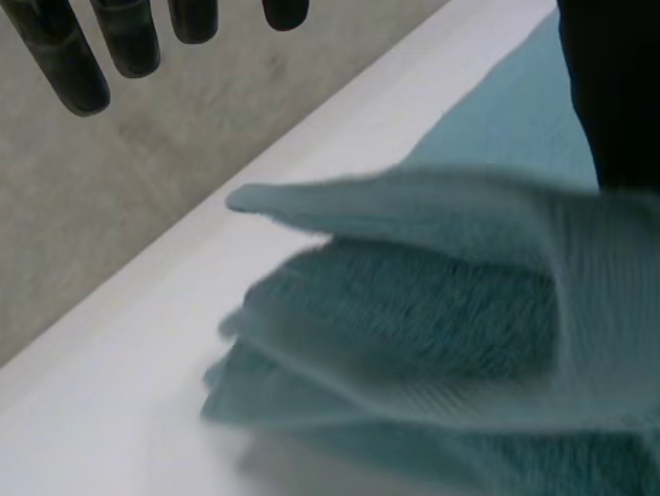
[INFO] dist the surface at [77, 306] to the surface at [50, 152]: 0.162 meters.
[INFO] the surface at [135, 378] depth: 0.352 meters.
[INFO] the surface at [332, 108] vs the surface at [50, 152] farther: The surface at [332, 108].
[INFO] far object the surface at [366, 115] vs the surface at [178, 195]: The surface at [178, 195].
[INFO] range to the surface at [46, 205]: 0.559 meters.
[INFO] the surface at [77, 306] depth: 0.577 meters.
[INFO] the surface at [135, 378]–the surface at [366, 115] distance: 0.328 meters.
